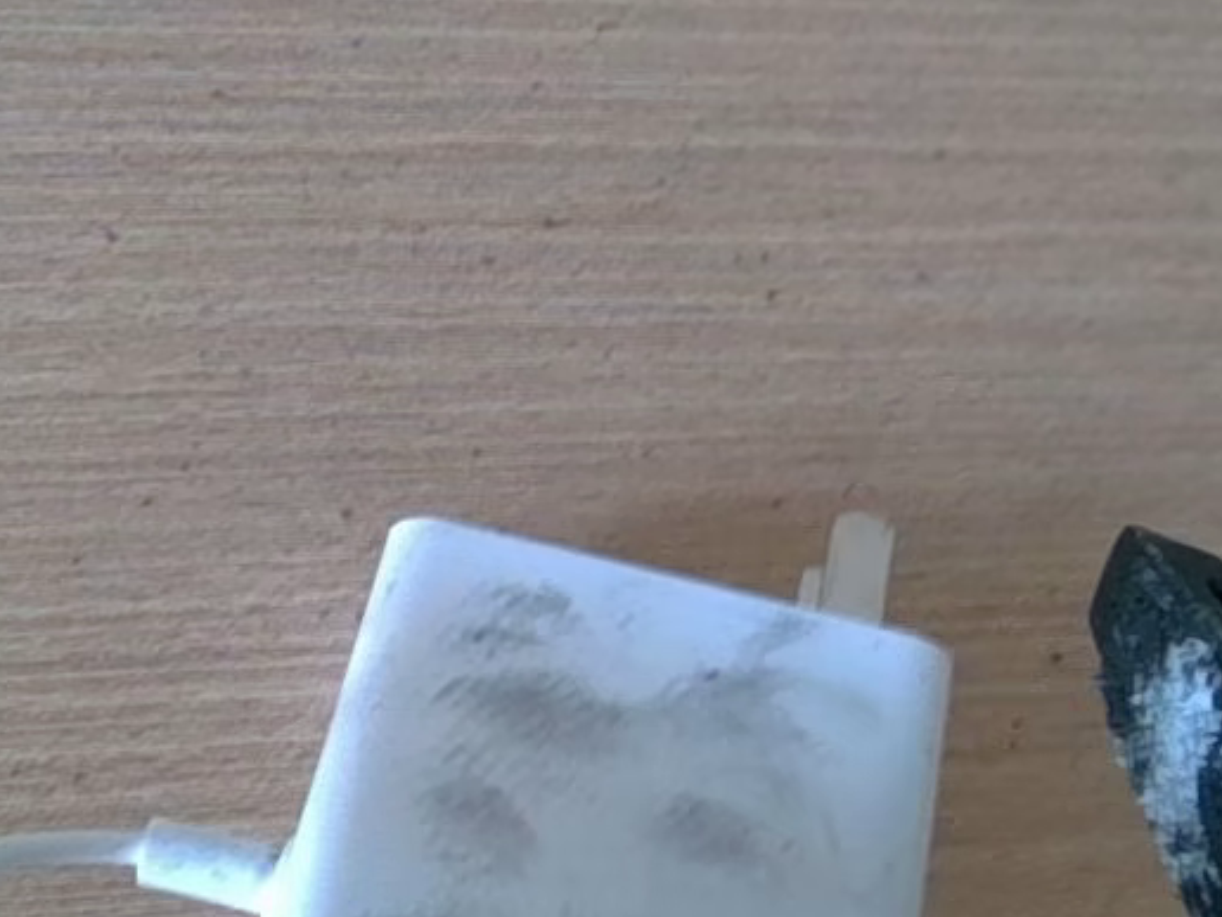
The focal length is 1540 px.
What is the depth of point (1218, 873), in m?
0.099
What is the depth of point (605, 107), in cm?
21.6
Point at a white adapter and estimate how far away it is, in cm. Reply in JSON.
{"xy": [590, 885], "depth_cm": 14.2}
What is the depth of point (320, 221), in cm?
20.5
